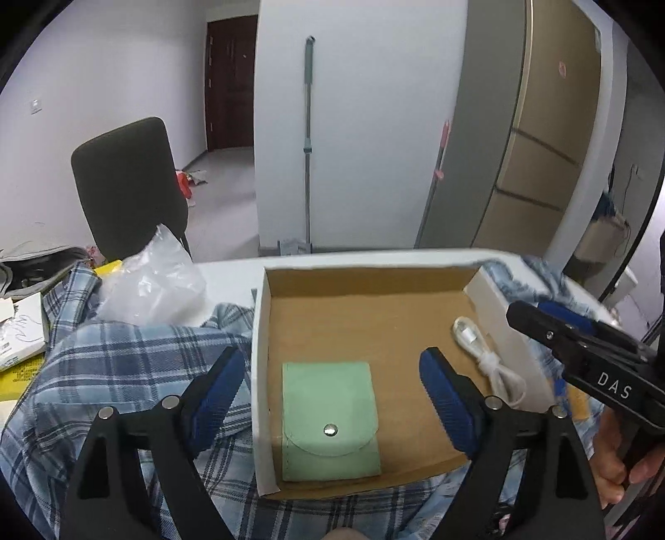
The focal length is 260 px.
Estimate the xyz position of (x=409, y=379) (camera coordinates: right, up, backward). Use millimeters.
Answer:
(66, -85, -201)

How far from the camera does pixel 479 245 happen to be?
0.948m

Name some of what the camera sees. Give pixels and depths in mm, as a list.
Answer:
- shallow cardboard box (366, 307): 252 mm
- mint-green snap pouch (330, 421): 165 mm

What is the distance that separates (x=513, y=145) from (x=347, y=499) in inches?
40.23

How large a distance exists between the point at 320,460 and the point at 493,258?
38.5cm

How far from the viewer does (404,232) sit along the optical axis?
4.732 feet

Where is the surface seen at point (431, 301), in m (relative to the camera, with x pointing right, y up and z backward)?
(0.110, -0.024, -0.268)

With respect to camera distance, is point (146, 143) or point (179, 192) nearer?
point (146, 143)

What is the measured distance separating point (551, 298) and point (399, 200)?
1.136 meters

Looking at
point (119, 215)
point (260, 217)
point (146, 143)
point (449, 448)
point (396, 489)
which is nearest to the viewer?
point (396, 489)

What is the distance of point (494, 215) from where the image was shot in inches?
33.18

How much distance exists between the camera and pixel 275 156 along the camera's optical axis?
3.549ft

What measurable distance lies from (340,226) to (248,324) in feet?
3.982

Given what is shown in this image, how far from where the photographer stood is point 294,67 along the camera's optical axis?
80.2cm

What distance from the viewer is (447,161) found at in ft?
3.630

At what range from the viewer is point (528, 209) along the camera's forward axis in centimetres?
81.0

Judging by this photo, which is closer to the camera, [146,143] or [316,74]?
[146,143]

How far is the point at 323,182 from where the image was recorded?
1194 millimetres
